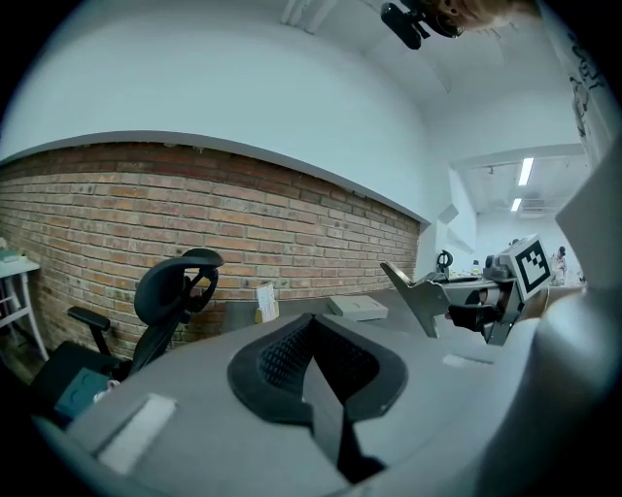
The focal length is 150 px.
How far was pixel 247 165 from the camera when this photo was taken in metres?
0.59

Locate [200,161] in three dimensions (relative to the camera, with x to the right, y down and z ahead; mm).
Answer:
(-490, -358, 495)

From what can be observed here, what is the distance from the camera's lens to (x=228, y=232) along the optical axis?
0.58 m

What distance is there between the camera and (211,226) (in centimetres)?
54.5

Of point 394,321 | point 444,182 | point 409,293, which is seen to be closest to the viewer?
point 409,293

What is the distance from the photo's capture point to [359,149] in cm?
73.5

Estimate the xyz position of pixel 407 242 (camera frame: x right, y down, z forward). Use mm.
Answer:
(892, -13, 1250)

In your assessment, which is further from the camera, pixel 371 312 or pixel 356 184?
pixel 356 184

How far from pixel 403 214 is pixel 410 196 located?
213 millimetres

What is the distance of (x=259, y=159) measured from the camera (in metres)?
0.61

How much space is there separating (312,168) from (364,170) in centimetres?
33.1

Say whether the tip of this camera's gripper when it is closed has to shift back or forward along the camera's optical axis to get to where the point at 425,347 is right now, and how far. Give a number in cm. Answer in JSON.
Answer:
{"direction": "back", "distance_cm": 5.8}

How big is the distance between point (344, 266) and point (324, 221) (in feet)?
1.01

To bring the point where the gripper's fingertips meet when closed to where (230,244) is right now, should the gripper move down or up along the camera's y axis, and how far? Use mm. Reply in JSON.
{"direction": "up", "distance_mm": 51}

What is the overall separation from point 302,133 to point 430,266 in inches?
60.61

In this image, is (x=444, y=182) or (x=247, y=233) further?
(x=444, y=182)

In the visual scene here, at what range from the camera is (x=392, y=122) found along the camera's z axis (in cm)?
90.4

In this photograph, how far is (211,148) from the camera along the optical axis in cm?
47.2

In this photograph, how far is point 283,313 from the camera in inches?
22.79

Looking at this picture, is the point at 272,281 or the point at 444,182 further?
the point at 444,182

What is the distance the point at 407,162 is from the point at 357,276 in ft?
3.34

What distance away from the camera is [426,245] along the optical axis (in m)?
1.27

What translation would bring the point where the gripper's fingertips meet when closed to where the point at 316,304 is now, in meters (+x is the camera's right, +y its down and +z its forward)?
(0.007, 0.254, 0.596)

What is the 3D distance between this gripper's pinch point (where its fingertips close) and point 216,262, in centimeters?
27.0

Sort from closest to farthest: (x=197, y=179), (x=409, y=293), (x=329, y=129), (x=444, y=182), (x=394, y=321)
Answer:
(x=409, y=293), (x=197, y=179), (x=394, y=321), (x=329, y=129), (x=444, y=182)

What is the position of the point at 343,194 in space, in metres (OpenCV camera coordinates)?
(0.183, -0.300, 0.859)

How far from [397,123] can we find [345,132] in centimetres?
74.4
